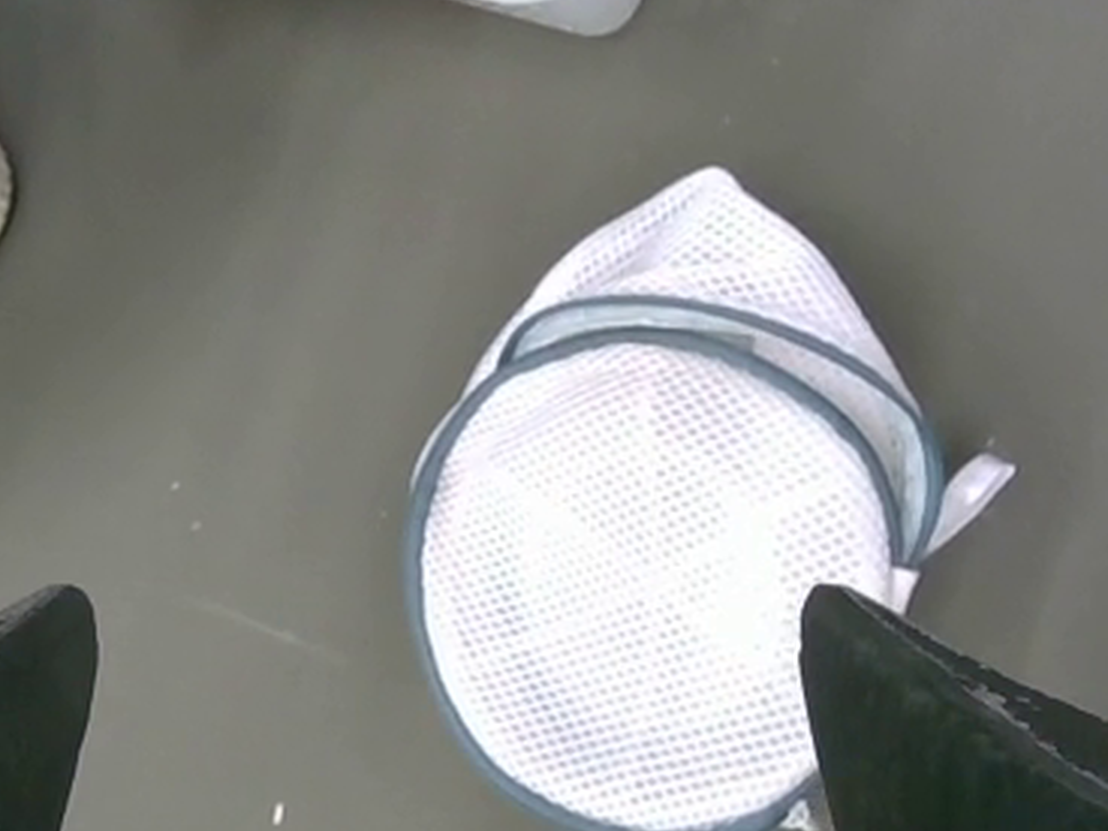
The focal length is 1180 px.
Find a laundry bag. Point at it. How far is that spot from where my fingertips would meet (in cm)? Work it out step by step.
Where the fingertips would meet: at (446, 610), depth ≈ 14.9 cm
Laundry bag: at (687, 441), depth ≈ 37.1 cm
Ahead = object depth − fingertip depth = 37.1 − 14.9 = 22.2 cm
Right of the fingertips ≈ 7.0 cm
Down from the fingertips ≈ -2.3 cm
Total distance = √(ahead² + right² + down²) = √(22.2² + 7.0² + (-2.3)²) = 23.4 cm
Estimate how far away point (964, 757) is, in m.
0.101
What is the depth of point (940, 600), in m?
0.383
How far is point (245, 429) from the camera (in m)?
0.496
